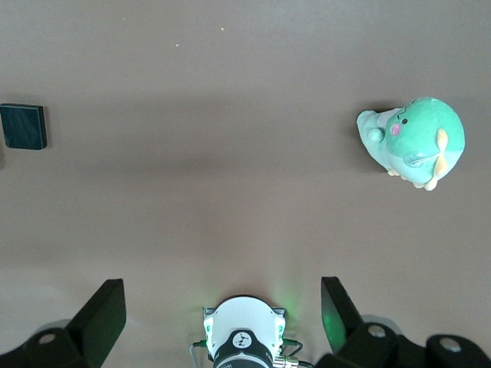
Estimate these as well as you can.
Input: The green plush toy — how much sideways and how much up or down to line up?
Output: 0.247m to the right, 0.056m up
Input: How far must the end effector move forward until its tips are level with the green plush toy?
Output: 0.294m
